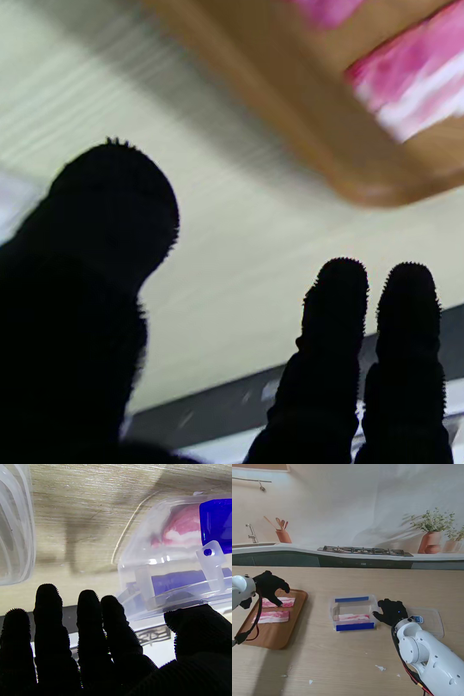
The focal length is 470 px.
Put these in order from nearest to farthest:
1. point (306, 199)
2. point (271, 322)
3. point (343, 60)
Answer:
point (343, 60) → point (306, 199) → point (271, 322)

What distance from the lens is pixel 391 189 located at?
0.285m

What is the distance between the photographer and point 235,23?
20.8 cm

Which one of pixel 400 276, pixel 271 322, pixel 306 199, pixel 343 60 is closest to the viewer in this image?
pixel 400 276

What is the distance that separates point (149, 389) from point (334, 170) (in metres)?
0.460

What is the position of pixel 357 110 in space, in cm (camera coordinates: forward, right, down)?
(23.7, 6.4, -6.4)

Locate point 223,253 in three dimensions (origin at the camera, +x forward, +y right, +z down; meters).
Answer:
(0.368, -0.004, 0.016)

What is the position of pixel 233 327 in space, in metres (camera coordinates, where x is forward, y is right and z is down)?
(0.483, 0.005, 0.095)

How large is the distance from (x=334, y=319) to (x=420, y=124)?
0.162 m

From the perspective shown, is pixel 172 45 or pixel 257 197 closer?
pixel 172 45

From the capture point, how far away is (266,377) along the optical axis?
0.573 metres

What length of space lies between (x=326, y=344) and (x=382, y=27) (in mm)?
149

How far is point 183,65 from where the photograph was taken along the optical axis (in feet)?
0.760

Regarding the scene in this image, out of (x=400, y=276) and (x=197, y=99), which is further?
(x=197, y=99)

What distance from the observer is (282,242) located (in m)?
0.352

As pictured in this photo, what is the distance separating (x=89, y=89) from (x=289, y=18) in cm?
10.4

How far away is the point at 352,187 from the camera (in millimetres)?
286

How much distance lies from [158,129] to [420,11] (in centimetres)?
14.7

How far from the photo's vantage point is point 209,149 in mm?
277

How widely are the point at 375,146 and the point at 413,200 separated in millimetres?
59

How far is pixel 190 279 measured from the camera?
405 millimetres

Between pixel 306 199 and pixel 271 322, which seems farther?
pixel 271 322

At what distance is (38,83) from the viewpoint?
251mm
